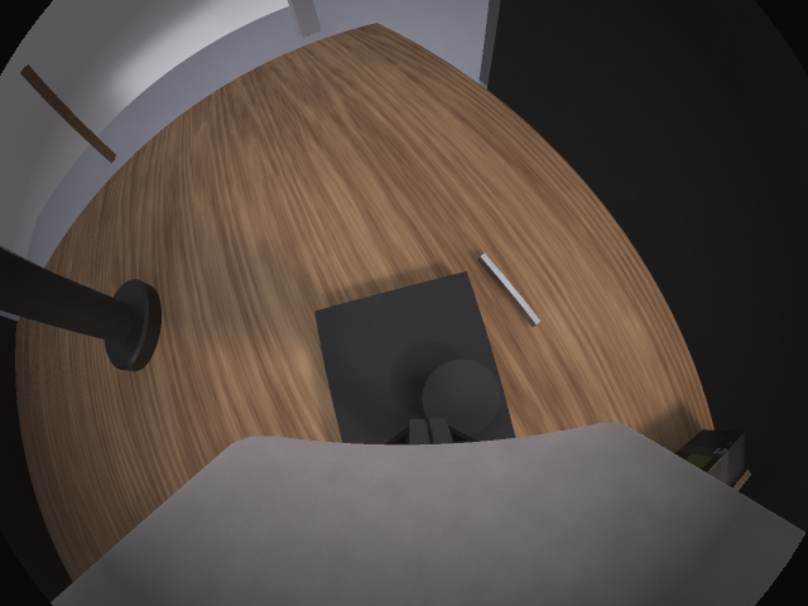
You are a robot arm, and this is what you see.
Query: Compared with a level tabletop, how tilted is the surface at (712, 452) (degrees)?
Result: 90 deg
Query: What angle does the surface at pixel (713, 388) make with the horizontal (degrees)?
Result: 90 deg
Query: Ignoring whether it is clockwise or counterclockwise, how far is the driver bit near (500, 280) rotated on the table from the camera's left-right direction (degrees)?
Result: 54 deg
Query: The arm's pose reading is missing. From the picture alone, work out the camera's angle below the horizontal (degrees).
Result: 74 deg
